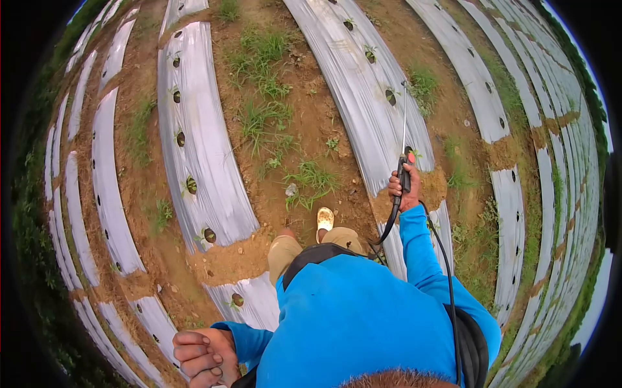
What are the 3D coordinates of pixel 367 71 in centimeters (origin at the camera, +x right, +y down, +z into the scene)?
(34.9, -87.6, 108.0)

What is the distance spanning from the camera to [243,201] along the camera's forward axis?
3.989 feet

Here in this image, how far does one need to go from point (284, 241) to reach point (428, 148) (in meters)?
1.15

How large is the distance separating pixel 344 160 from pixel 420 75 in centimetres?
99.3

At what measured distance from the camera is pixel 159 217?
4.055ft

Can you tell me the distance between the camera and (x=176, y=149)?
1.10 m

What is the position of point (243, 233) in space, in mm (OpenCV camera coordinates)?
(-465, 201, 1218)

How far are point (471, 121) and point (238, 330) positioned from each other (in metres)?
2.16

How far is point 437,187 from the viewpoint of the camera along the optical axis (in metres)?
1.20

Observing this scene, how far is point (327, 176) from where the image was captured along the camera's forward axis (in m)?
1.29

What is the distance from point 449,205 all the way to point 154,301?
284.7 centimetres

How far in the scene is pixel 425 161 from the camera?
1.18m

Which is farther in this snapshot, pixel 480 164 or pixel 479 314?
pixel 480 164

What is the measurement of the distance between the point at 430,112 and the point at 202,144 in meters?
1.70

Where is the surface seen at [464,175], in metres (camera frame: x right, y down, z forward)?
(1.356, -0.250, 1.418)

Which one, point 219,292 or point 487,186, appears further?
point 487,186

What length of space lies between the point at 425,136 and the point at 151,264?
8.276 feet

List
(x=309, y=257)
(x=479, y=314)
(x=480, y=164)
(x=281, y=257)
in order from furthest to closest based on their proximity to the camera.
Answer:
(x=480, y=164) > (x=281, y=257) > (x=309, y=257) > (x=479, y=314)

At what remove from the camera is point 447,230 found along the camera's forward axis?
4.211ft

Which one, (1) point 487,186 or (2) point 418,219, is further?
(1) point 487,186

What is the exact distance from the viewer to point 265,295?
116.5cm

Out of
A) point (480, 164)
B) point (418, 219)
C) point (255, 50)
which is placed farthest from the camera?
point (480, 164)

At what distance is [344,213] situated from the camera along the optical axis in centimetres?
137.0
